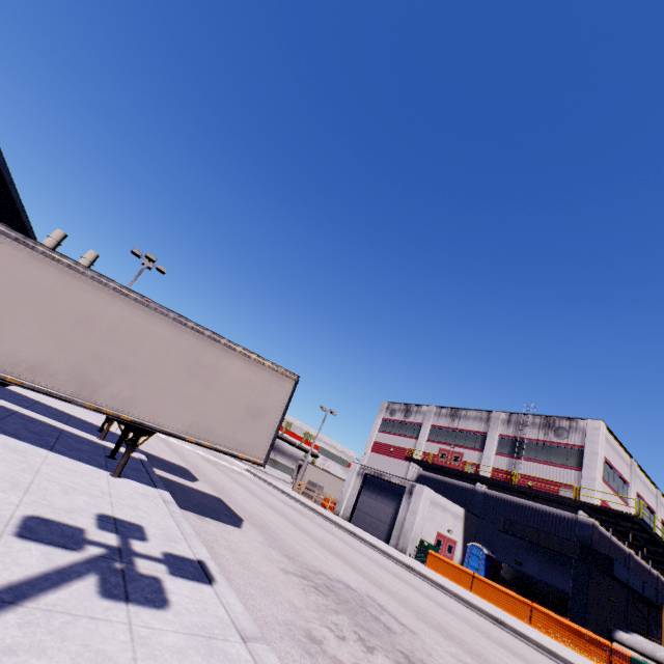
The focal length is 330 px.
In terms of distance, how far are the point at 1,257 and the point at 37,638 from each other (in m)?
7.48

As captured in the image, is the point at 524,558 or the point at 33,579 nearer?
the point at 33,579

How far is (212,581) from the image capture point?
4.63 metres

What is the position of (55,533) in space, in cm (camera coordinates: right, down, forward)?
(-330, 241, 396)

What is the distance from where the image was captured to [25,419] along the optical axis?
923 centimetres

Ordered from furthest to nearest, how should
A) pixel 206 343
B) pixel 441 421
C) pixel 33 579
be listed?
pixel 441 421 → pixel 206 343 → pixel 33 579

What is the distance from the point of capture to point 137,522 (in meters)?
5.58

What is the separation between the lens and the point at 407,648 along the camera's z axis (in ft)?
21.5

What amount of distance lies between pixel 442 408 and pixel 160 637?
128 feet

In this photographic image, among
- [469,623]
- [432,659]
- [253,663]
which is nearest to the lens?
[253,663]

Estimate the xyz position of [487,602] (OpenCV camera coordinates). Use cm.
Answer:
(866, 1509, 1853)

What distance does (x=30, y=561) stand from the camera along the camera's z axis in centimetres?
323

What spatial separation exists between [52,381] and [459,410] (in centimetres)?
3672

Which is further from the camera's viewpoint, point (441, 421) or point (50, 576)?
point (441, 421)

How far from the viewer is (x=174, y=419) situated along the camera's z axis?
8.40 meters

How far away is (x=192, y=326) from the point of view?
29.1 feet

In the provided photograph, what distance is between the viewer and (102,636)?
2715 mm

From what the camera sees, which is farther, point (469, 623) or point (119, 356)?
point (469, 623)

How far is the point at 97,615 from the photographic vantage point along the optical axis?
2926mm

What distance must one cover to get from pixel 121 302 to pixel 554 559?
104 feet

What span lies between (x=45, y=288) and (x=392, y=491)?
2772 centimetres

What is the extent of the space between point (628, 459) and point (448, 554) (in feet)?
61.3

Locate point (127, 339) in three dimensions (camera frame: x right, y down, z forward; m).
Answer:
(-4.93, 0.19, 7.98)
